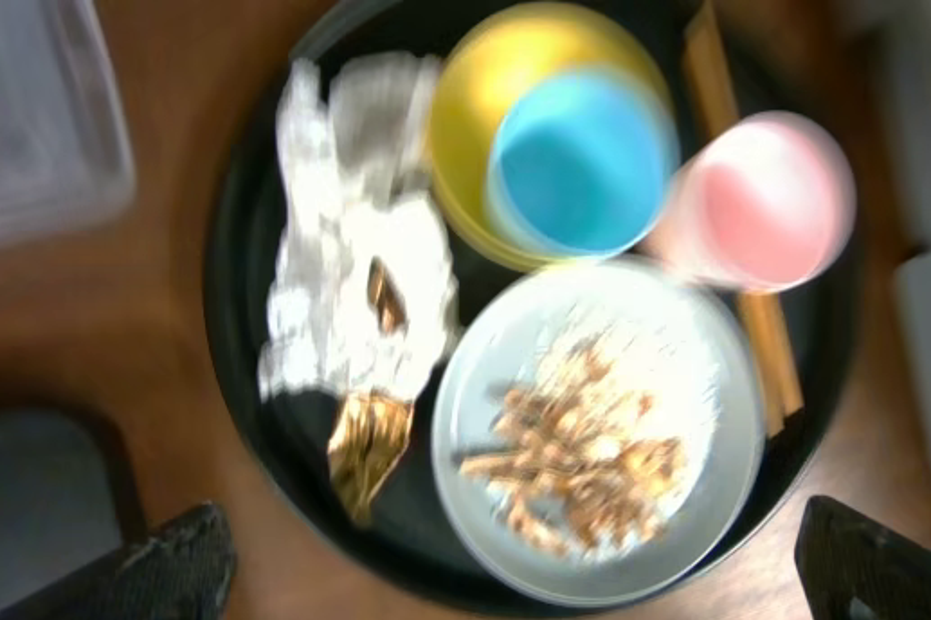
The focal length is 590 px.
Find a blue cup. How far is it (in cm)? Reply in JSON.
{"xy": [584, 152], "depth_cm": 29.2}
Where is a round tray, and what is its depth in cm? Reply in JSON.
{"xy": [407, 548], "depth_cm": 31.3}
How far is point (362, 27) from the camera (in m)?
0.299
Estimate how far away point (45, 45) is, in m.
0.273
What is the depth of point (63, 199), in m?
0.276
